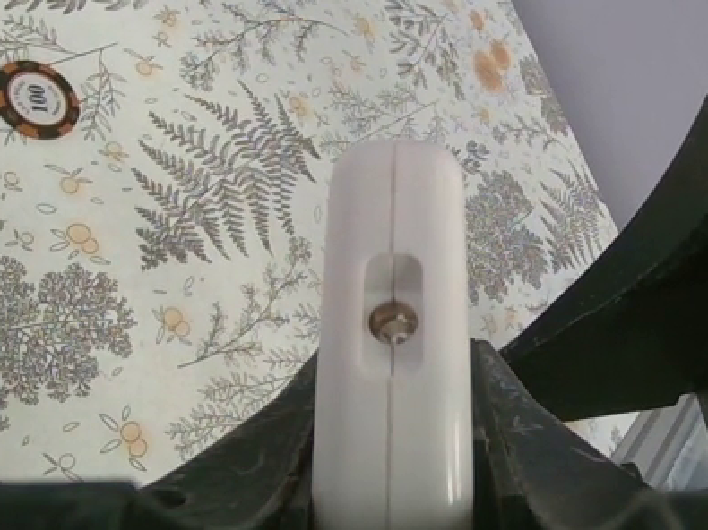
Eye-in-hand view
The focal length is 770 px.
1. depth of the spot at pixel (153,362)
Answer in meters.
0.380 meters
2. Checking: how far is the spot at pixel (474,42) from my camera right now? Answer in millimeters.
687 millimeters
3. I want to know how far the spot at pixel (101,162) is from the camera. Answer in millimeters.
393 millimeters
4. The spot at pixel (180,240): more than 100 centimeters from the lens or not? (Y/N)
N
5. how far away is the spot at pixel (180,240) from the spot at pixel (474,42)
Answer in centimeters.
39.0 centimeters
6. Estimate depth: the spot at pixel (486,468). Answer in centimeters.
8.2 centimeters
